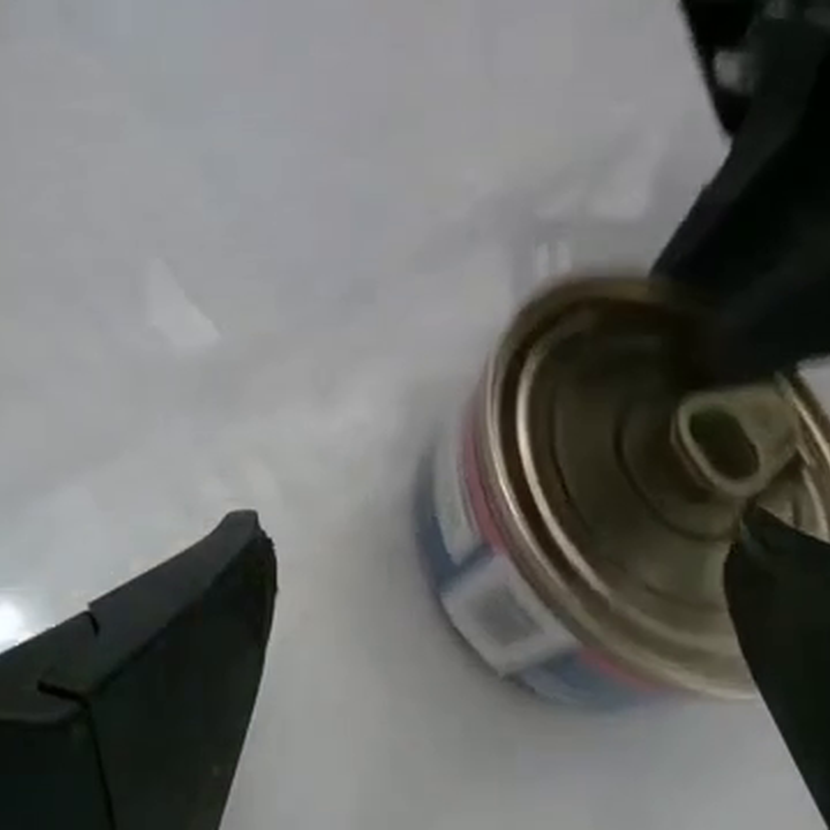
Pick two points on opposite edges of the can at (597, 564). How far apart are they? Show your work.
True size ≈ 7.7 cm
Edge pixels: (514, 679), (724, 392)
Size in pixels = √((724 − 514)² + (679 − 392)²) = 356 px
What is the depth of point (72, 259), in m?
0.172
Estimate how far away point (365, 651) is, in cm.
15.5
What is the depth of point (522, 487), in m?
0.135
